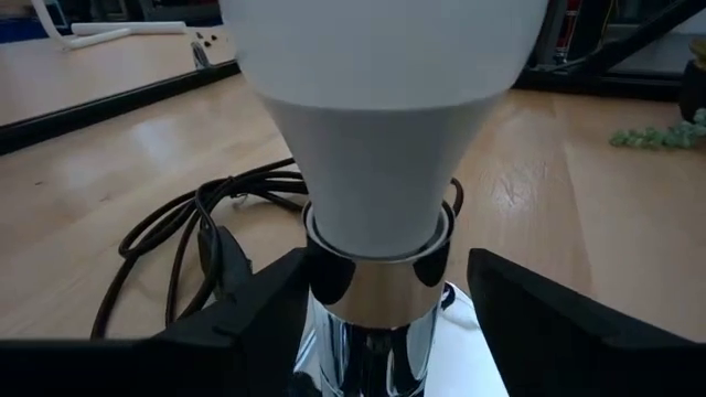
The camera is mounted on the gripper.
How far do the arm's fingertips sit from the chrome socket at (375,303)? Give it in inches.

0.9

